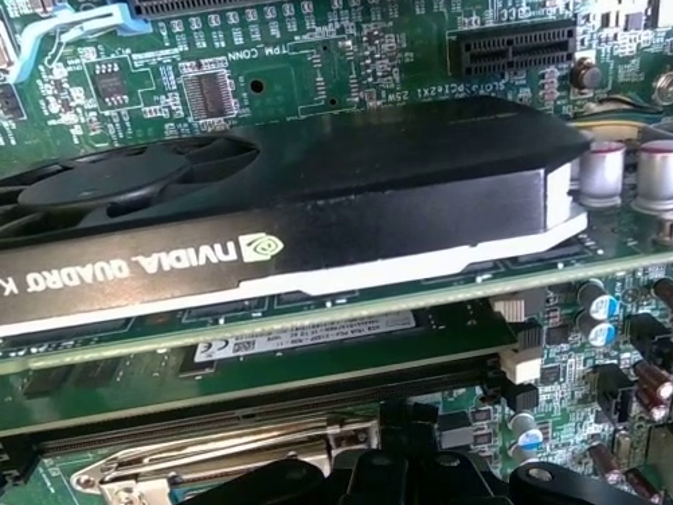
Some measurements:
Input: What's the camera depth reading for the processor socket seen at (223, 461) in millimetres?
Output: about 163 millimeters
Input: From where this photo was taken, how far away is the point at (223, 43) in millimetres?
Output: about 118 millimeters
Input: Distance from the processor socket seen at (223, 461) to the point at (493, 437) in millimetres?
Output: about 87 millimeters
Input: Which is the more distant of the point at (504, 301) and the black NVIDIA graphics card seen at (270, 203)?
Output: the point at (504, 301)
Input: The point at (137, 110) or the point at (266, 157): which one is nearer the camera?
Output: the point at (266, 157)
